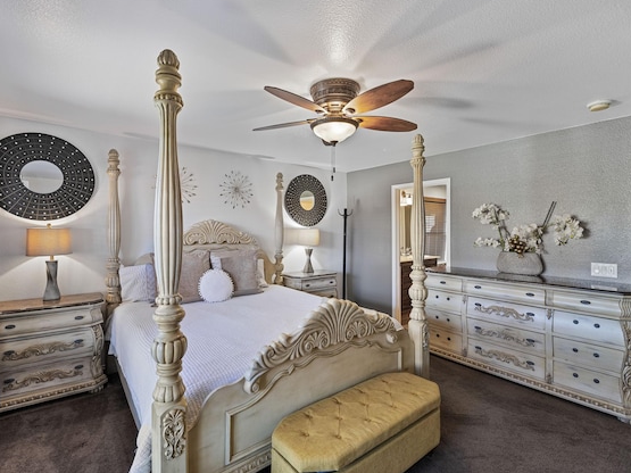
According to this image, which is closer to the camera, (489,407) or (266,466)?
(266,466)

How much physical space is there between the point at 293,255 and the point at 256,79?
3034 millimetres

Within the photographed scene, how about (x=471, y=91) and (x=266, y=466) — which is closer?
(x=266, y=466)

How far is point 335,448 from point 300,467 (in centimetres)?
18

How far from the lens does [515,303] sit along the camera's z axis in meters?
3.13

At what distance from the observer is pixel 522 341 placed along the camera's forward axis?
3081 mm

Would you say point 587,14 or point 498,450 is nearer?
point 587,14

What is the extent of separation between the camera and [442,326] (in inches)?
146

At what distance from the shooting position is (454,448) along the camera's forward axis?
219cm

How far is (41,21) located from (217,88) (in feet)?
3.13

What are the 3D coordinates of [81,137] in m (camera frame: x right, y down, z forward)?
(-2.29, -0.97, 3.08)

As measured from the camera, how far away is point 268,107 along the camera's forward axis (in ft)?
8.34

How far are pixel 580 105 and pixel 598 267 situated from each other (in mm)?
1434

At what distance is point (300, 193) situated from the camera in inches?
192

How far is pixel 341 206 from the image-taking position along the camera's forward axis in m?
5.43

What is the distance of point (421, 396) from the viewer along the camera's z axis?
1.99 m

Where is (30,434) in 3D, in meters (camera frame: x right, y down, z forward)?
(-1.98, 1.37, 2.17)

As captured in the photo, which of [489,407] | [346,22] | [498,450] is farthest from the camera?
[489,407]

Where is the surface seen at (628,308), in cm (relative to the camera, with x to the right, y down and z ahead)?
(230, 53, 253)

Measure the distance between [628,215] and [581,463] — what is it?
2003 mm

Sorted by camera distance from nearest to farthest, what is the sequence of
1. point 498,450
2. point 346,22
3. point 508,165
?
1. point 346,22
2. point 498,450
3. point 508,165

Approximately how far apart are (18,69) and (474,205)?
4.19 m

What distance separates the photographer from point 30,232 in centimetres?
260
